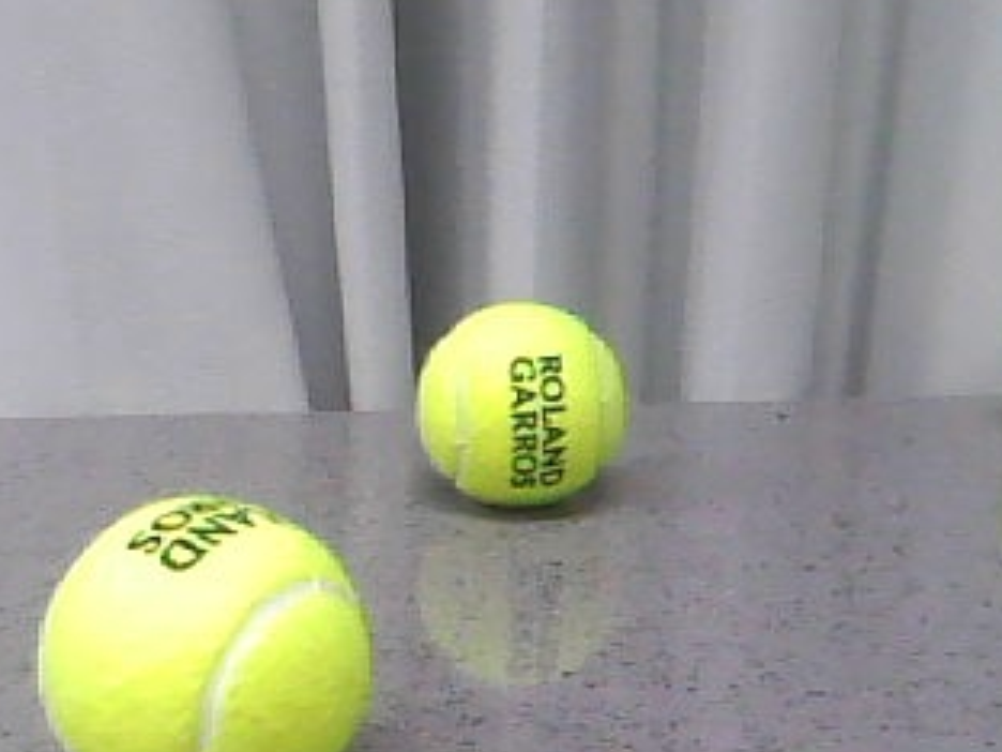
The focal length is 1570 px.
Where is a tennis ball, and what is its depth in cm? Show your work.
Location: (203, 647)
Endpoints: (40, 658), (370, 658)
Size in pixels = 370 - 40 = 330 px
Actual size: about 6.8 cm
Distance = focal length * actual size / size in pixels = 1570 * 6.8 / 330 = 32.4 cm
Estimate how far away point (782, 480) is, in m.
0.552
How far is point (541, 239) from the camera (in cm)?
63.4
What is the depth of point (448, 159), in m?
0.642
